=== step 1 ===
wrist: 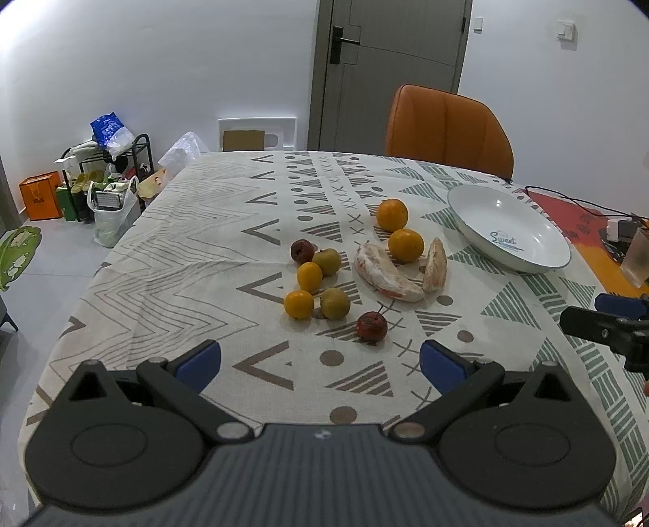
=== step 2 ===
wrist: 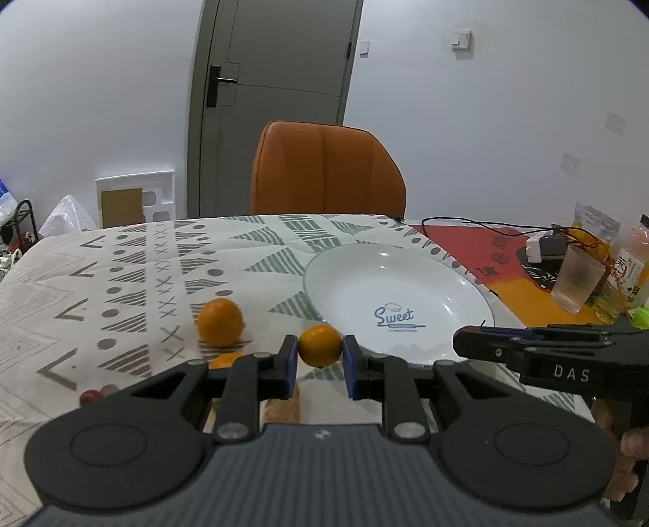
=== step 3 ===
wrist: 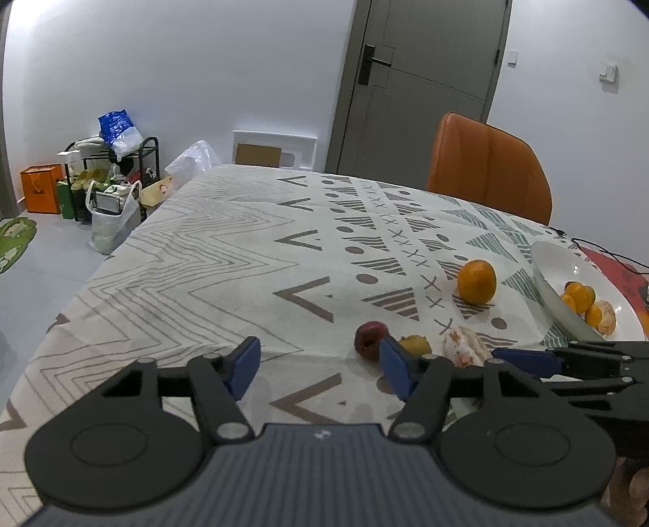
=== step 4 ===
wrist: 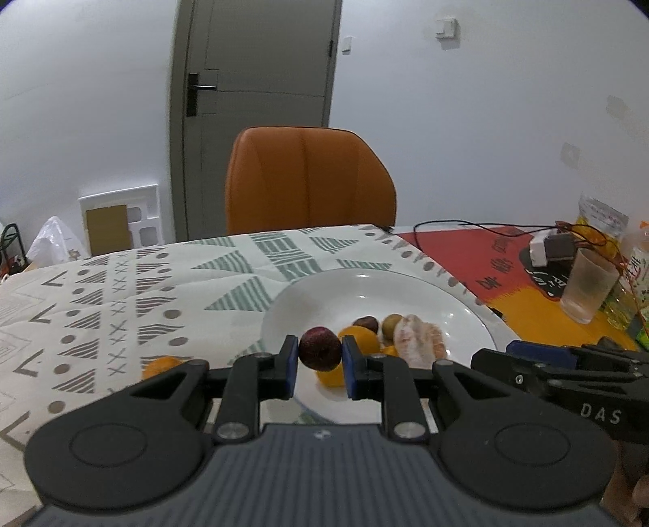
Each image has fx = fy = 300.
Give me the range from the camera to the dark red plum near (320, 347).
The distance from the camera to the dark red plum near (320, 347) is 135 millimetres.
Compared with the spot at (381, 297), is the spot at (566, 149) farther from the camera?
yep
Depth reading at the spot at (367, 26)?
Measured from the camera, the spot at (367, 26) is 1104 millimetres away.
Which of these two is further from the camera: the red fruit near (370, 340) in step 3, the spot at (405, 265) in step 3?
Measured from the camera, the farther of the red fruit near (370, 340) in step 3 and the spot at (405, 265) in step 3 is the spot at (405, 265) in step 3.
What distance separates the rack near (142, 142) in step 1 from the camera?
The camera's distance to the rack near (142, 142) in step 1 comes out to 1485 millimetres.
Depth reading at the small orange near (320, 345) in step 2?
As far as I can tell, the small orange near (320, 345) in step 2 is 142 millimetres from the camera.
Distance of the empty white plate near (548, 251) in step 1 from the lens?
The empty white plate near (548, 251) in step 1 is at a depth of 349 millimetres.
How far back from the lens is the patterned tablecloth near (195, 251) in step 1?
From the lens, the patterned tablecloth near (195, 251) in step 1 is about 303 millimetres away.
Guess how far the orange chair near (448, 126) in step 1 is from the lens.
The orange chair near (448, 126) in step 1 appears at a camera distance of 803 millimetres.
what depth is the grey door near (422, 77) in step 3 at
Measured from the camera, the grey door near (422, 77) in step 3 is 1311 millimetres away.
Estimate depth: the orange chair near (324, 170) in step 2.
In camera coordinates, the orange chair near (324, 170) in step 2 has a depth of 800 millimetres.
